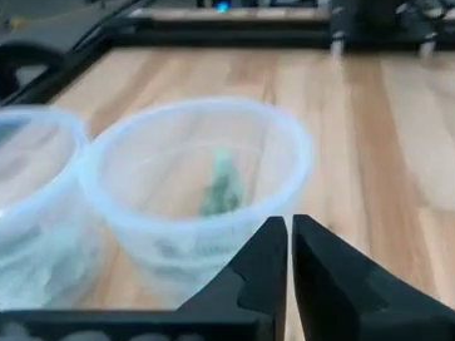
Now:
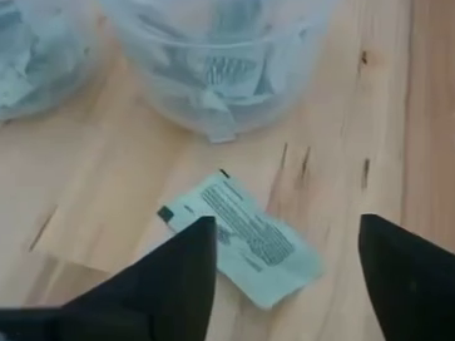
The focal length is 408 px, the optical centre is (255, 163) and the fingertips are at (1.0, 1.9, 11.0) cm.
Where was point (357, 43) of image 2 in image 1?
[324, 215]
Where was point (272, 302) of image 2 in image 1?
out of view
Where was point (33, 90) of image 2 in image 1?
[47, 298]
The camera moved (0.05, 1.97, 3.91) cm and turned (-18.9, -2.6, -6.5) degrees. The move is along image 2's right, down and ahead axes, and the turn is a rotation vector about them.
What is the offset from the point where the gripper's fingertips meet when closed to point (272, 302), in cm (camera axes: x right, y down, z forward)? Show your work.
Match in image 1: out of view, so can't triangulate
Depth ≈ 14.3 cm
Right of the camera = (x - centre x) * depth / focal length = (272 - 255) * 14.3 / 408 = 0.6 cm
Down from the camera = (y - centre y) * depth / focal length = (302 - 163) * 14.3 / 408 = 4.9 cm
From the fingertips = (right, down, depth) - fingertips = (0.6, 4.9, 14.3) - (1.0, 1.9, 11.0) = (-0.4, 3.0, 3.3) cm
Would closing now pinch that exact spot? no
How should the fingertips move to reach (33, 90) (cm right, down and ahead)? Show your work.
Match in image 1: (47, 298)
Lens distortion: small
Without the rotation = (47, 298) rotated by (18.9, 2.6, 6.5) degrees = (72, 136)
Parallax in y = 136 - 90 = 46 px
Pixels from centre = 136 - 163 = -27 px
Depth = (focal length * move down - pixels from centre * move ahead) / parallax = (408 * 1.97 - (-27) * 3.91) / 46 = (803.76 - (-105.57)) / 46 = 909.33 / 46 = 19.8 cm
Right of the camera = (x - centre x) * depth / focal length = (33 - 255) * 19.8 / 408 = -10.8 cm
Down from the camera = (y - centre y) * depth / focal length = (90 - 163) * 19.8 / 408 = -3.5 cm
From the fingertips = (right, down, depth) - fingertips = (-10.8, -3.5, 19.8) - (1.0, 1.9, 11.0) = (-11.8, -5.4, 8.8) cm
Would closing now pinch that exact spot? no
